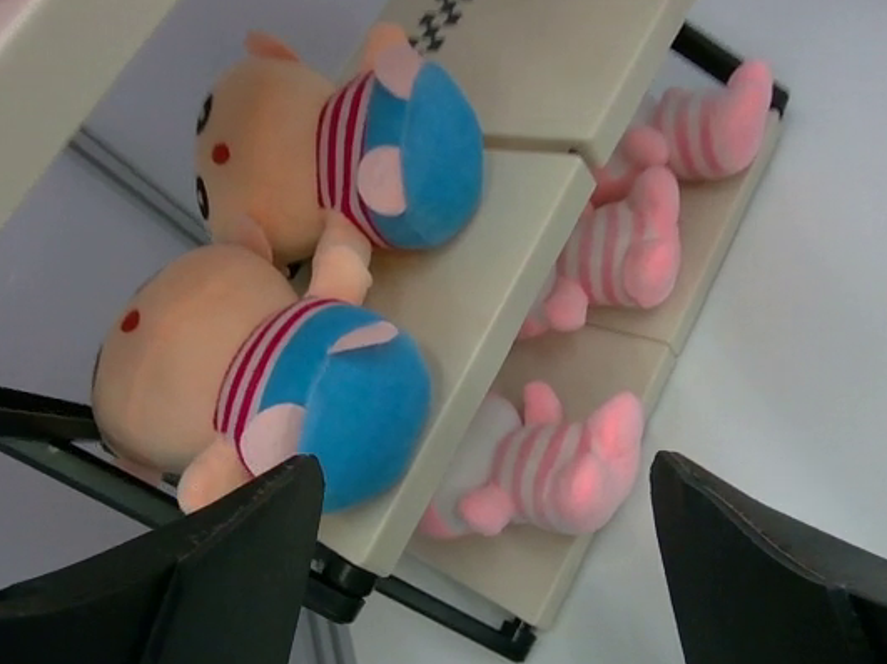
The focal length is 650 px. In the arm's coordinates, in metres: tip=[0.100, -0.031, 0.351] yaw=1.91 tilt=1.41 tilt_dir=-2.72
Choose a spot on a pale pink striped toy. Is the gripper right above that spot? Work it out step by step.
Pale pink striped toy: at (543, 469)
Going straight down, the gripper lands at: (721, 654)
Offset right in the picture ≈ -0.078 m
Offset up in the picture ≈ 0.104 m
Picture right, in the arm's axes = (cos(yaw), sin(yaw)) = (cos(1.91), sin(1.91)) = (-0.333, 0.943)
Picture up, in the arm's axes = (-sin(yaw), cos(yaw)) = (-0.943, -0.333)
Move = offset right × picture right + offset up × picture up = -0.078 × (-0.333, 0.943) + 0.104 × (-0.943, -0.333) = (-0.072, -0.108) m
Target = tip + move = (0.100, -0.031) + (-0.072, -0.108) = (0.028, -0.139) m
Length of the move = √((-0.072)² + (-0.108)²) = 0.130 m
Lined up (within 0.02 m)? 0.130 ≥ 0.02, so no
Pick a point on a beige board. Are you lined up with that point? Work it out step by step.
Beige board: at (461, 297)
Going straight down, the gripper lands at: (721, 654)
Offset right in the picture ≈ -0.065 m
Offset up in the picture ≈ 0.144 m
Picture right, in the arm's axes = (cos(yaw), sin(yaw)) = (cos(1.91), sin(1.91)) = (-0.333, 0.943)
Picture up, in the arm's axes = (-sin(yaw), cos(yaw)) = (-0.943, -0.333)
Move = offset right × picture right + offset up × picture up = -0.065 × (-0.333, 0.943) + 0.144 × (-0.943, -0.333) = (-0.114, -0.109) m
Target = tip + move = (0.100, -0.031) + (-0.114, -0.109) = (-0.014, -0.140) m
Length of the move = √((-0.114)² + (-0.109)²) = 0.158 m
Lined up (within 0.02 m)? 0.158 ≥ 0.02, so no
